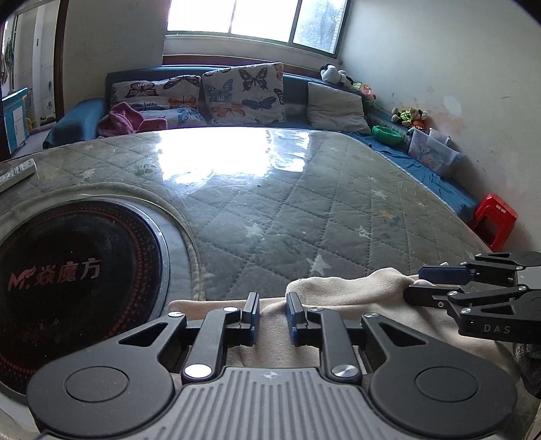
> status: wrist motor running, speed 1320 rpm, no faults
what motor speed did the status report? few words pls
1320 rpm
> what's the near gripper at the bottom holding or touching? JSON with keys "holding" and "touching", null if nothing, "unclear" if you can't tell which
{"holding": "unclear", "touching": "cream cloth"}
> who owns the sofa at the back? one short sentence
I can't tell who owns the sofa from a photo.
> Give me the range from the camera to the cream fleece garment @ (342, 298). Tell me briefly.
The distance between the lens and the cream fleece garment @ (342, 298) is 0.180 m.
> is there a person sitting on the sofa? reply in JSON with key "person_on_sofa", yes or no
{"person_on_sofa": "no"}
